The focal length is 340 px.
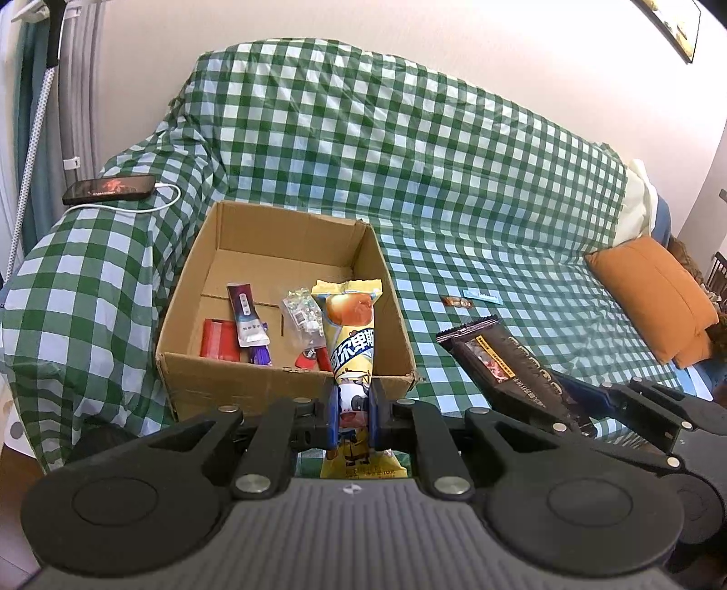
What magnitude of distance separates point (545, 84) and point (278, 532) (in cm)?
127.3

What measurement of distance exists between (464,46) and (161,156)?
2.871 feet

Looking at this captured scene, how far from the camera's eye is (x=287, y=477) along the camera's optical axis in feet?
0.208

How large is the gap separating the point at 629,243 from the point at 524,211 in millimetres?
605

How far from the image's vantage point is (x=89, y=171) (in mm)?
771

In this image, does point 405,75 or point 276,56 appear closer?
point 276,56

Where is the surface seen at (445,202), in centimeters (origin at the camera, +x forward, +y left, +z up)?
(88.0, -25.0, 27.5)

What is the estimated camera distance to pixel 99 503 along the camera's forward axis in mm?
41

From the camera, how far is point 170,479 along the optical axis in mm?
54

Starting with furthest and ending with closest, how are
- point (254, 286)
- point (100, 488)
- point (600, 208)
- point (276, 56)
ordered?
point (600, 208) > point (276, 56) > point (254, 286) > point (100, 488)

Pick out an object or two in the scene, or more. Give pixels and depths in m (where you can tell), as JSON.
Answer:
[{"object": "red packet", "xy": [218, 338], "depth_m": 0.439}, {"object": "phone", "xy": [109, 189], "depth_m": 0.410}, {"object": "orange cushion", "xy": [654, 300]}, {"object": "green checked cover", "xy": [455, 182], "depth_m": 0.855}, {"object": "open cardboard box", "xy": [291, 386], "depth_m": 0.339}, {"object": "yellow snack packet", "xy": [352, 336], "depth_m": 0.157}]

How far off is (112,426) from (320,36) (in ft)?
3.225

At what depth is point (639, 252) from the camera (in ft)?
3.174

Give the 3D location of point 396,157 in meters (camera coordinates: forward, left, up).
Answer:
(0.797, -0.108, 0.367)

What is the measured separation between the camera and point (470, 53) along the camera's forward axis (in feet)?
2.504

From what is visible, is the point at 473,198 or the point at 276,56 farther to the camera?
the point at 473,198

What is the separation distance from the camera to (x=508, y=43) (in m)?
0.734

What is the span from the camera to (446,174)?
84.2 centimetres
